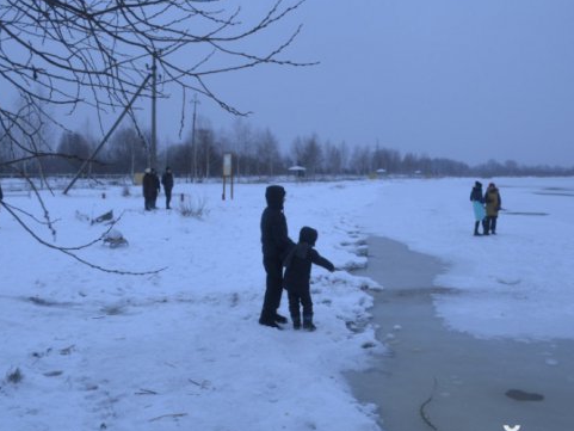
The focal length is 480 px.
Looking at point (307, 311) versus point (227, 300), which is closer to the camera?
point (307, 311)

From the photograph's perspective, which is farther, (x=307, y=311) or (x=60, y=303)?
(x=60, y=303)

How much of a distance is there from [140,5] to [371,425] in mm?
3104

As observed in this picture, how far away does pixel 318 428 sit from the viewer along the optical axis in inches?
136

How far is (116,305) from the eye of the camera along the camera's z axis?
677 centimetres

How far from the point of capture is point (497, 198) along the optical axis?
14405mm

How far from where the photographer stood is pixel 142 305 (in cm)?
680

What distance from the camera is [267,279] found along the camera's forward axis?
19.0 ft

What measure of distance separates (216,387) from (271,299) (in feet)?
5.72

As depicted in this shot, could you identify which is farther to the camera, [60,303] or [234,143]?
[234,143]

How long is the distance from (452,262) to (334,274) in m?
3.40

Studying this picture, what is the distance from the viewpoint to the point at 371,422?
11.8ft

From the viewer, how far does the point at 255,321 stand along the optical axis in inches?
232

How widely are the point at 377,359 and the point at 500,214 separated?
19.7 metres

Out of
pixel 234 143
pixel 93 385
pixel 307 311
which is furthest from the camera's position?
pixel 234 143

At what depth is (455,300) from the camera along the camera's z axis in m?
7.39

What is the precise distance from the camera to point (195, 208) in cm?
1664

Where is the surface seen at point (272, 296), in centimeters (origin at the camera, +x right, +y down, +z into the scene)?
(-17, 96, 571)

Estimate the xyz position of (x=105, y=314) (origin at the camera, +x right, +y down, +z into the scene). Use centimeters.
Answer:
(-237, 130, 630)

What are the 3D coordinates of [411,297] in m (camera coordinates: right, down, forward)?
(1.92, 1.28, 7.49)

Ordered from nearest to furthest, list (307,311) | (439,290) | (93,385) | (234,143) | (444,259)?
(93,385)
(307,311)
(439,290)
(444,259)
(234,143)

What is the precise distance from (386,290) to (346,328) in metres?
2.30

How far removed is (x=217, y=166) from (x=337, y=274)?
5901cm
